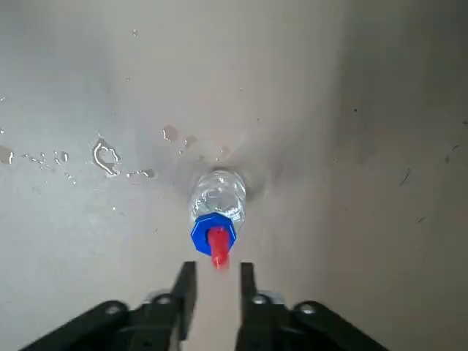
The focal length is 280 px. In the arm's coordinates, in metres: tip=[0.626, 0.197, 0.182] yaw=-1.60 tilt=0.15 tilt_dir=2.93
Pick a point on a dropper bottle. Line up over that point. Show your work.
Dropper bottle: at (219, 197)
Going straight down, the gripper lands at: (227, 220)
Error right in the picture ≈ -0.010 m
Error up in the picture ≈ 0.006 m
Picture right, in the arm's axes = (cos(yaw), sin(yaw)) = (cos(-1.60), sin(-1.60)) = (-0.029, -1.000)
Picture up, in the arm's axes = (-sin(yaw), cos(yaw)) = (1.000, -0.029)
Move = error right × picture right + error up × picture up = -0.010 × (-0.029, -1.000) + 0.006 × (1.000, -0.029) = (0.006, 0.010) m
Goal = tip + move = (0.626, 0.197) + (0.006, 0.010) = (0.632, 0.207) m
Distance to move = √(0.006² + 0.010²) = 0.012 m
Already lined up (within 0.02 m)? 0.012 < 0.02, so yes
